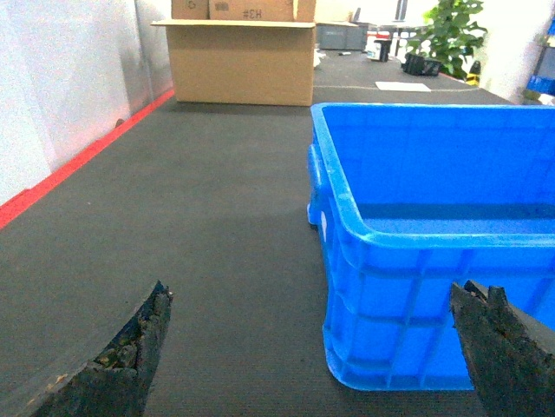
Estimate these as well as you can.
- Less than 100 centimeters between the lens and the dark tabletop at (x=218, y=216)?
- yep
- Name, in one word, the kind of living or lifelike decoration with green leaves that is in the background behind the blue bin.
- Plant
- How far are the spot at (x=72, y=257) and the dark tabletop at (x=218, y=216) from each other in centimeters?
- The Euclidean distance from the spot at (x=72, y=257) to the dark tabletop at (x=218, y=216) measures 21.0 centimeters.
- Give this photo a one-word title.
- Workspace
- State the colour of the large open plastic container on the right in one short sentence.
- The container is bright blue.
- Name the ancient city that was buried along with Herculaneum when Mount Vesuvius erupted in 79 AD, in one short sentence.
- The city was Pompeii.
